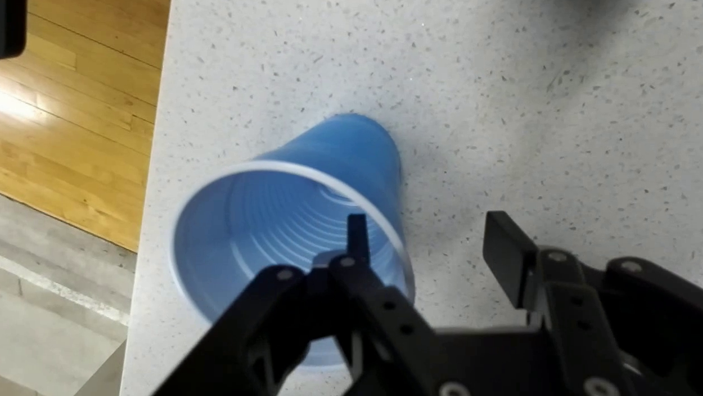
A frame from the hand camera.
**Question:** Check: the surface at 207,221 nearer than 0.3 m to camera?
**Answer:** yep

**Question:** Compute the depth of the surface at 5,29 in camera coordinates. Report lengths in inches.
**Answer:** The depth is 10 in.

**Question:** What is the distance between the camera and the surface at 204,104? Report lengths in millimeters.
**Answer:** Its depth is about 255 mm.

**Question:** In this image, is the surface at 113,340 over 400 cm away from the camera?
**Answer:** nope

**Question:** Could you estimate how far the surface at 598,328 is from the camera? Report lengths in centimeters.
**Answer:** Looks like 8 cm.

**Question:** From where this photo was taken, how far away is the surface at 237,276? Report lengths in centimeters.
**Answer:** It's roughly 19 cm from the lens.

